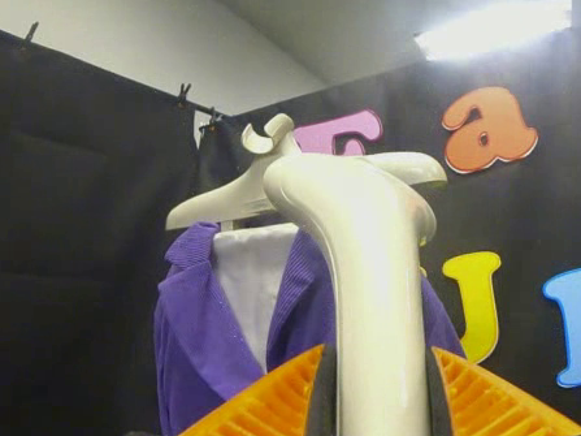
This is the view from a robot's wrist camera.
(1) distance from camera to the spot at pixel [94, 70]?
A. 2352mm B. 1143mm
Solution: B.
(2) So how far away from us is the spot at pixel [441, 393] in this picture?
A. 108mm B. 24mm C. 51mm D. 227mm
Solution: A.
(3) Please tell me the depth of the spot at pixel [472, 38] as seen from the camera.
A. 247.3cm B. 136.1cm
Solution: A.
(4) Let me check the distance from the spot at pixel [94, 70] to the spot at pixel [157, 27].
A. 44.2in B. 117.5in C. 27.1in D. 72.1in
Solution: A.
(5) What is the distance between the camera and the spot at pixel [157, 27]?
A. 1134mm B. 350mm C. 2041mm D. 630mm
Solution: C.
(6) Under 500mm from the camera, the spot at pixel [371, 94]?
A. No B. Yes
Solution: A.
